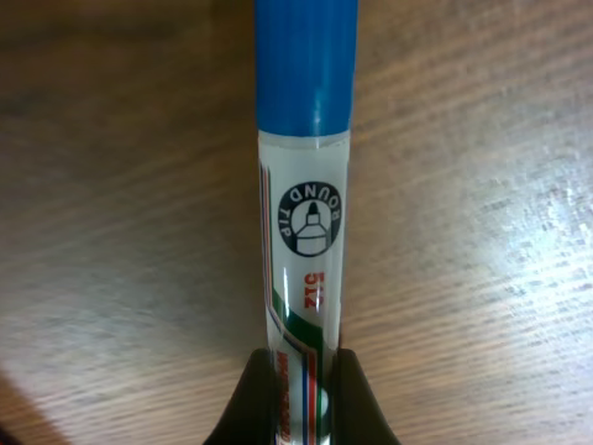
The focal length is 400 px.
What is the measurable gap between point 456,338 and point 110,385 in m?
0.09

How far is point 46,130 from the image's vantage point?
81mm

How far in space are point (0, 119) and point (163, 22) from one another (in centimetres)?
4.0

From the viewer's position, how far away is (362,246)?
86 millimetres

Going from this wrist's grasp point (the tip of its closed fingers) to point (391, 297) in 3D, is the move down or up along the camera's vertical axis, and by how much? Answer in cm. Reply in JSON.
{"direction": "up", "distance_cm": 1.7}

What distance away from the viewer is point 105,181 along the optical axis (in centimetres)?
8.5

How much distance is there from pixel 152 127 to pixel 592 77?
0.08m

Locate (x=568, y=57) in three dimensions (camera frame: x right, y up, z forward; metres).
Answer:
(0.047, 0.028, 0.067)

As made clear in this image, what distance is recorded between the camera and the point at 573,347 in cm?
9.3

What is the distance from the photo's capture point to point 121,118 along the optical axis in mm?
79

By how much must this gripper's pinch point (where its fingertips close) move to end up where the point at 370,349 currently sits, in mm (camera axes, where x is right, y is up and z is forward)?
(16, 3, 3)

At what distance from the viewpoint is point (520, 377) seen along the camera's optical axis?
0.322 ft

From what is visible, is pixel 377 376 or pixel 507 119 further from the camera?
pixel 377 376

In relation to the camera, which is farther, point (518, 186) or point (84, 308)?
point (84, 308)

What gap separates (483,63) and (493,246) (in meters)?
0.04

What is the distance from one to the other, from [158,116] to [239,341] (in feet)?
0.19

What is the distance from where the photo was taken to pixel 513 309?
0.09 m

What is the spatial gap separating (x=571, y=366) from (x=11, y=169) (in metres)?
0.14

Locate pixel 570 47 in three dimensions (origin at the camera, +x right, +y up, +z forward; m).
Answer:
(0.046, 0.030, 0.066)

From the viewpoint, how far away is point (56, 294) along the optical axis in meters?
0.10

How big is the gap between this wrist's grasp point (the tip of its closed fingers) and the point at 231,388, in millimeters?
26

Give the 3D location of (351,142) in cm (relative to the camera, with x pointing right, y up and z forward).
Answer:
(1.1, 1.5, 7.7)

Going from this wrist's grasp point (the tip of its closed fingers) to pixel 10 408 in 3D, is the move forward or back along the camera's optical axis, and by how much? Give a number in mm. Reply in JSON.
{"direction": "forward", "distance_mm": 25}

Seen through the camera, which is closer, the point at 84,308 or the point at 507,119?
the point at 507,119

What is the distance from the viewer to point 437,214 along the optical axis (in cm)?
8.1
